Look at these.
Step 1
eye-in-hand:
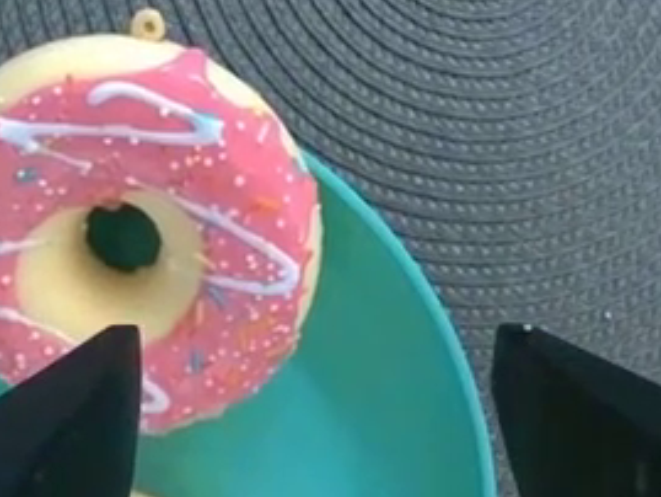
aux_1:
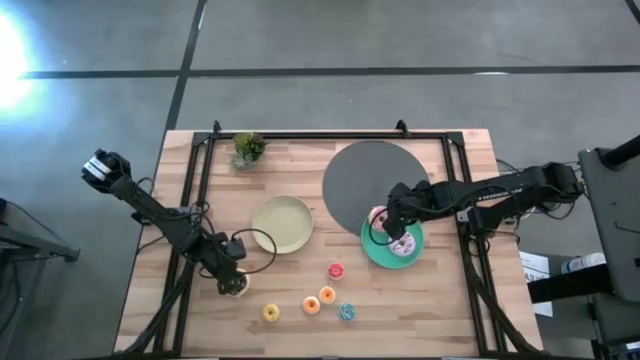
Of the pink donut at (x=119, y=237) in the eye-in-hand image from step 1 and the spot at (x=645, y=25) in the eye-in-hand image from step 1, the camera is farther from the spot at (x=645, y=25) in the eye-in-hand image from step 1.
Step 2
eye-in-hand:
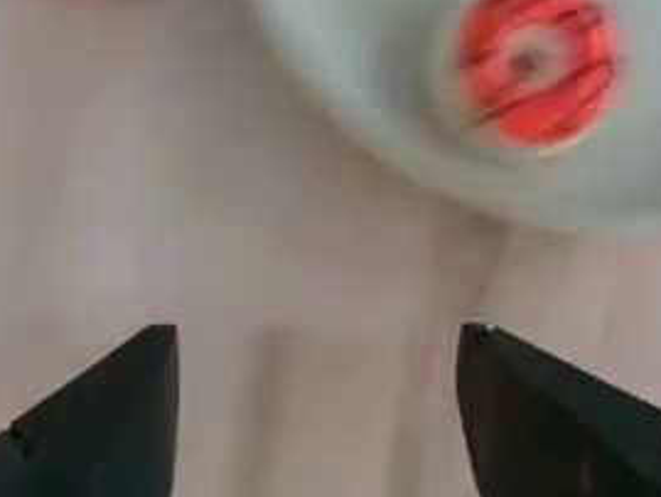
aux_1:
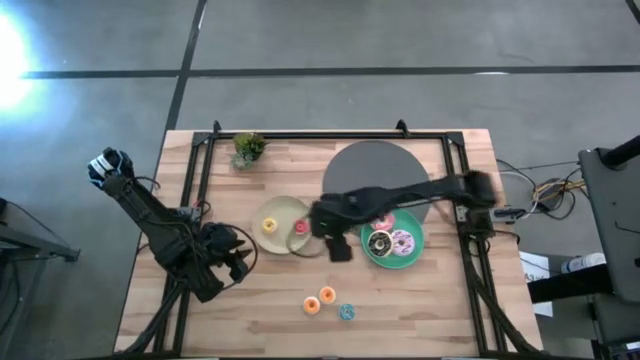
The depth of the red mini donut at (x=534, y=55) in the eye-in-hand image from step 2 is 202 millimetres.
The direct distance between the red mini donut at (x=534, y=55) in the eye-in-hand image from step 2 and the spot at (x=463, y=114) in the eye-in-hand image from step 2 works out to 22 millimetres.
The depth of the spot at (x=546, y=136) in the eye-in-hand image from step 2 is 201 millimetres.
